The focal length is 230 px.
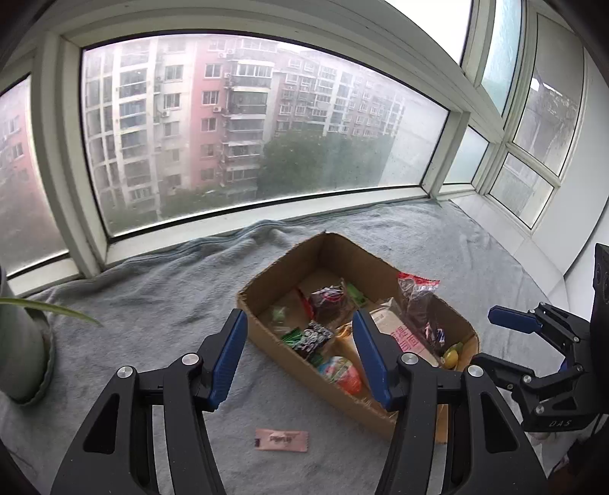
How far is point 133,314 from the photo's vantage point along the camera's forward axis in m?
0.220

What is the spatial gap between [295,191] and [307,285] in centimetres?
19.7

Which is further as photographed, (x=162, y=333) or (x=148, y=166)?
(x=148, y=166)

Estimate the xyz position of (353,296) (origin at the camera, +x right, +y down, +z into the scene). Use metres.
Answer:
(0.069, 0.058, 0.295)

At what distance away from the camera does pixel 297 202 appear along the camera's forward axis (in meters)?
0.429

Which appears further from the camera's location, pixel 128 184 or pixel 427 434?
pixel 128 184

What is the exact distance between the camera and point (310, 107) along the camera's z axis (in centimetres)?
32.0

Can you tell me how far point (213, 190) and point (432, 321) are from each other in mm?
346

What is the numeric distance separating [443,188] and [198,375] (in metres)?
0.937

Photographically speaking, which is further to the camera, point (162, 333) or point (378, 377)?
point (162, 333)

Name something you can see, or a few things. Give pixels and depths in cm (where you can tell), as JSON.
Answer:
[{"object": "pink packet", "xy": [281, 440], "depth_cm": 16.0}, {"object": "yellow candy", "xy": [451, 356], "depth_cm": 21.8}, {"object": "potted plant", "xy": [23, 354]}, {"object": "cardboard box", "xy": [267, 282], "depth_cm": 24.4}, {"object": "red pack", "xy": [341, 375], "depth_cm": 20.0}]

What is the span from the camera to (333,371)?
0.671ft

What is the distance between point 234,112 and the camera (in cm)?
26.7

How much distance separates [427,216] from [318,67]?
1.517 ft

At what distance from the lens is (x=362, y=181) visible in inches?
19.98

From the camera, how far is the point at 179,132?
24.3 cm

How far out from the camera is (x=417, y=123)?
0.469 m

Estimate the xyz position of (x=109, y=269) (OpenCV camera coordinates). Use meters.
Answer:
(-0.271, 0.023, 0.250)
